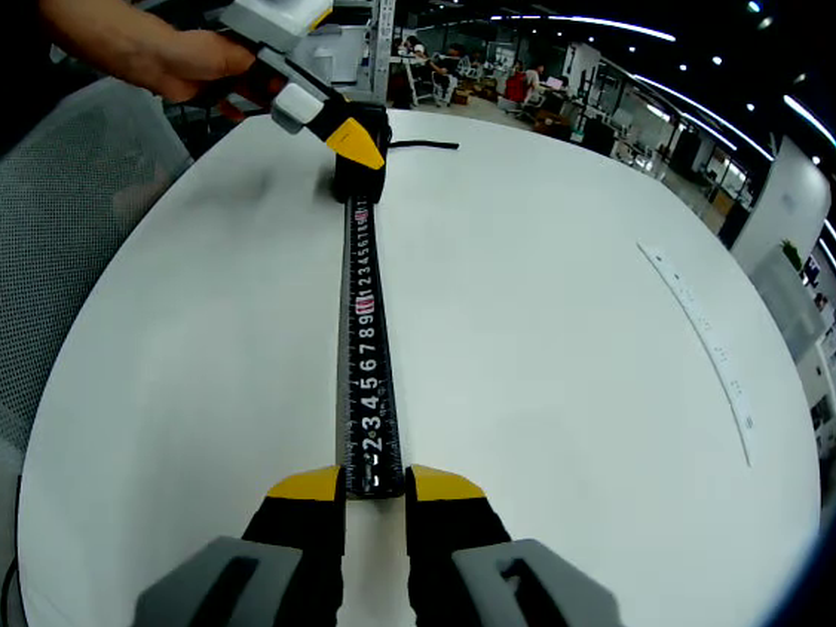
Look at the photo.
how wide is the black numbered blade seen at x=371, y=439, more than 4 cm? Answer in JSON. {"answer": false}
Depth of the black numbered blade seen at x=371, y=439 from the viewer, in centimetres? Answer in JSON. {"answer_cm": 12.6}
